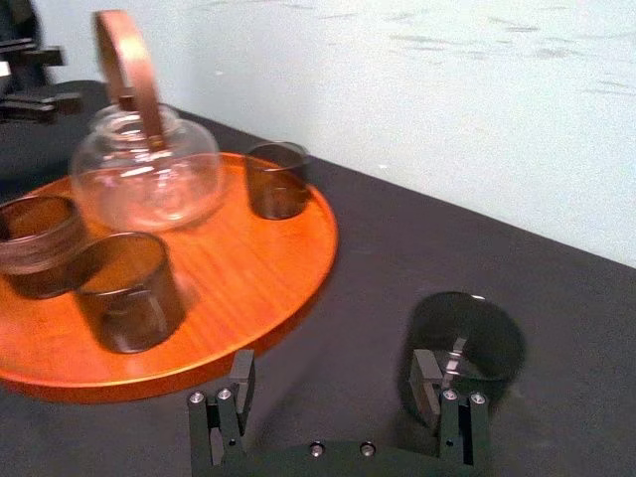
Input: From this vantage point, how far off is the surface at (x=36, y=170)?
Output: About 49 cm.
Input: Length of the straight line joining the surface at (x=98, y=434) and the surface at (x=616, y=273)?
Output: About 43 cm.
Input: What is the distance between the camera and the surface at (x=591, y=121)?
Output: About 34 cm.
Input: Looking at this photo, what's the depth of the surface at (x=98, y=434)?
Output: About 23 cm.
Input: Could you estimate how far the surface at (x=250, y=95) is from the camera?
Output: About 57 cm.
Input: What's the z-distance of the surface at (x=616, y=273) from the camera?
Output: About 35 cm.
